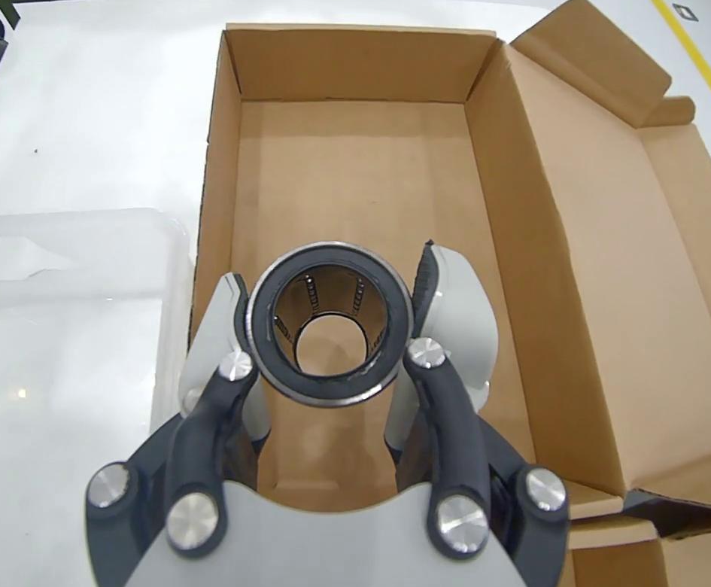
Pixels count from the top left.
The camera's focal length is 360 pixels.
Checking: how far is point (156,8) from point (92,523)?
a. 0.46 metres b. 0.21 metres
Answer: a
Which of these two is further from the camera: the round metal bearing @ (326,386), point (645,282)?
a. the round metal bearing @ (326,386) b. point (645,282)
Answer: b
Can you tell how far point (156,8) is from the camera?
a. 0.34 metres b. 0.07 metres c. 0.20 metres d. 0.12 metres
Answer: a
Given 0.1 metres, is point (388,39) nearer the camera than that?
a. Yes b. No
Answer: b
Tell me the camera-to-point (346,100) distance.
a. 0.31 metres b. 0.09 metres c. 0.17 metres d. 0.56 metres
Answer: a
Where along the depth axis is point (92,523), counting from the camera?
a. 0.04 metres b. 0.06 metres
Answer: b
